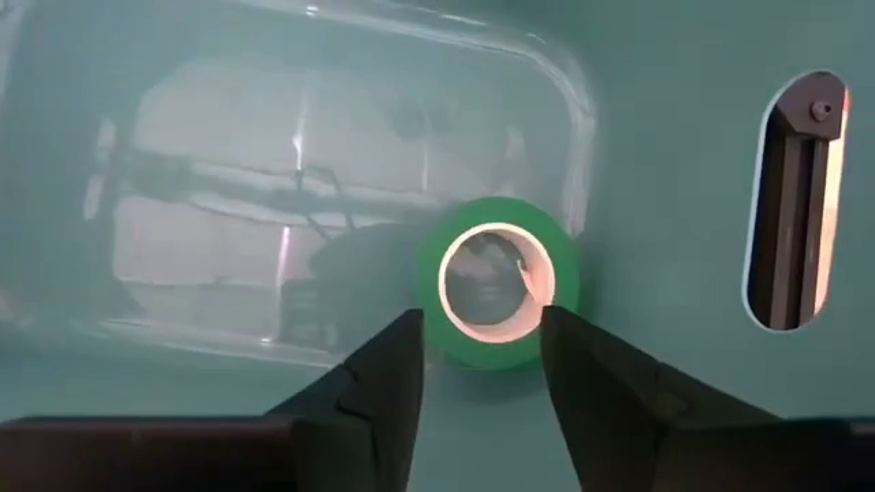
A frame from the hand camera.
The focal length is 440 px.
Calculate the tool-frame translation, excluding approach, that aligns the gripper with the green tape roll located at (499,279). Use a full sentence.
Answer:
Aligning the claw with the green tape roll located at (499,279) in the gripper frame takes 1.4 cm right and 2.0 cm down.
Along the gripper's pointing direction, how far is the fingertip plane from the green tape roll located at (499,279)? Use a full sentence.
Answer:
Depth-wise, along the approach, the green tape roll located at (499,279) lies in front of the fingers by 7.1 cm.
